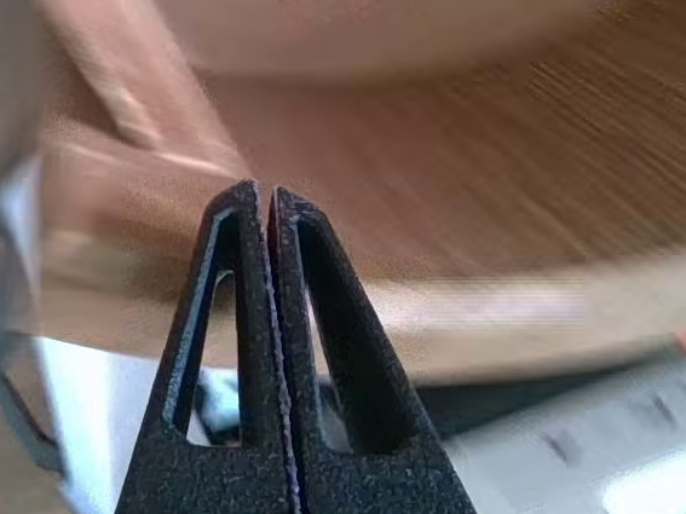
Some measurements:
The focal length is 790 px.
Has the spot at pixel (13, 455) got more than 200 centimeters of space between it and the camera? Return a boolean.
false
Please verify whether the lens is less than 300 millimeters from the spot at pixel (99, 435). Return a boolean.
false
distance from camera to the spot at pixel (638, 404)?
About 26.5 centimeters from the camera.
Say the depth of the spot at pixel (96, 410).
The depth is 53.3 centimeters.
